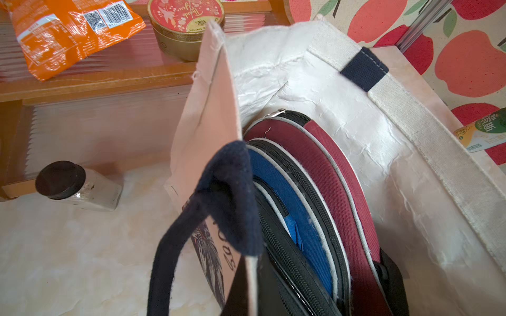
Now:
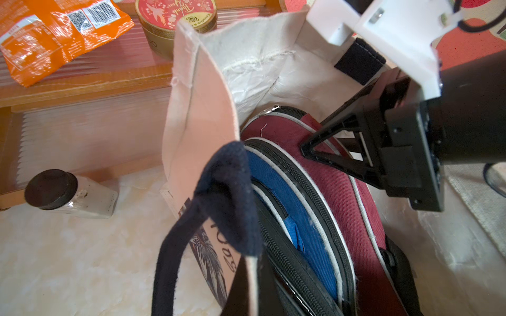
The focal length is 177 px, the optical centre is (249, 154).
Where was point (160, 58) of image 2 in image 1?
[169, 58]
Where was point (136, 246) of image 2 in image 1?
[138, 239]
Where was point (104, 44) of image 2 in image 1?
[116, 44]
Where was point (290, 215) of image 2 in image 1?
[290, 214]
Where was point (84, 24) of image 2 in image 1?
[99, 23]
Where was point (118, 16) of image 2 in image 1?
[130, 18]
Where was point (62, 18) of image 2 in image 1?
[78, 18]
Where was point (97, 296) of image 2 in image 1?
[99, 286]
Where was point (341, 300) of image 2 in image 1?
[336, 298]
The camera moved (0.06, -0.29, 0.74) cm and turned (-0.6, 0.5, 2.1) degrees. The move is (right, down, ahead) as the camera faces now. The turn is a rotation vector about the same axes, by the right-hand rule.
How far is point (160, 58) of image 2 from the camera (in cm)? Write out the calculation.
Same point in image 1: (169, 58)
Lens distortion: small, but non-square pixels can throw off triangulation
Estimated depth ≈ 23.3 cm
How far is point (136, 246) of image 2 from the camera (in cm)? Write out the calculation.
Same point in image 1: (138, 239)
Lens distortion: small, but non-square pixels can throw off triangulation
Estimated depth ≈ 27.7 cm
